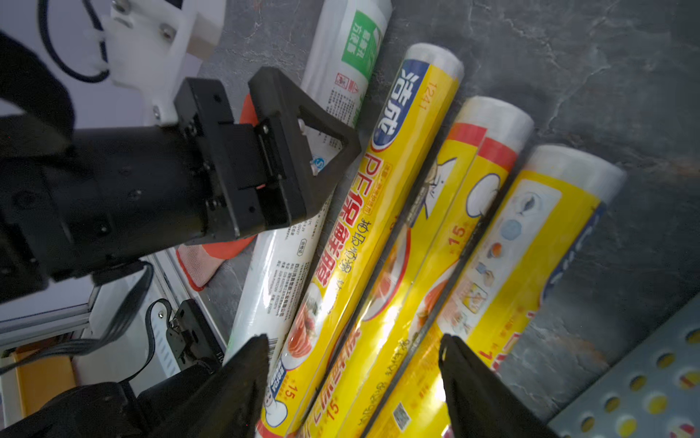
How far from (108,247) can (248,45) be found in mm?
249

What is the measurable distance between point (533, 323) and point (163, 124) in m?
0.22

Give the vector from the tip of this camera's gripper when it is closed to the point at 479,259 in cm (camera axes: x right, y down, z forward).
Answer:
(6.3, -2.9, 3.4)

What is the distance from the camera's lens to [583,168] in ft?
0.35

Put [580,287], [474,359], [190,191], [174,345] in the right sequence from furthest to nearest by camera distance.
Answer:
[174,345]
[580,287]
[190,191]
[474,359]

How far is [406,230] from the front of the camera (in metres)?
0.15

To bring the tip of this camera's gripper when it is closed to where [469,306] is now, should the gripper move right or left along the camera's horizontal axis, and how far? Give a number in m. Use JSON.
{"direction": "right", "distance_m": 0.058}

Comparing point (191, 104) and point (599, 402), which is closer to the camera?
point (191, 104)

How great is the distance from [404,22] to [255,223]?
0.18m

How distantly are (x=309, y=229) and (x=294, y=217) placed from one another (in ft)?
0.26

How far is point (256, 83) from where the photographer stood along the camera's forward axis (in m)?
0.11

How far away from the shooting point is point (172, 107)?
113mm

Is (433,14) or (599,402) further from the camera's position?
(433,14)

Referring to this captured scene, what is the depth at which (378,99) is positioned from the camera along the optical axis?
19.1cm

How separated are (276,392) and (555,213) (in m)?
0.21

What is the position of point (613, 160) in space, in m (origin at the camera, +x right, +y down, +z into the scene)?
(0.139, -0.027, 0.130)

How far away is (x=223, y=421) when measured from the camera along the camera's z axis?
2.65 inches

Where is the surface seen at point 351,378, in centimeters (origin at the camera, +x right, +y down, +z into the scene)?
(0.1, 10.1, 16.3)

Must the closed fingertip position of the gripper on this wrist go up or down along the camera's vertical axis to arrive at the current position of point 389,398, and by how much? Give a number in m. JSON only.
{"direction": "down", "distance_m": 0.061}

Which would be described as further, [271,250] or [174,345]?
[174,345]

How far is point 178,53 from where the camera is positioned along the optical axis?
0.413 feet

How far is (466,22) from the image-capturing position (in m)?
0.16

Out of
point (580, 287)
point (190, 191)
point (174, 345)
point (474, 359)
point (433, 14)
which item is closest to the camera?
point (474, 359)

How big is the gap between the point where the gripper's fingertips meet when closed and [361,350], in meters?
0.07

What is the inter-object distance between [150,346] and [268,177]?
0.39m

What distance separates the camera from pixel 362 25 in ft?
0.52

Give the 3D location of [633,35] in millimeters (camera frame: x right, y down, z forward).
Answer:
(147, -87, 127)
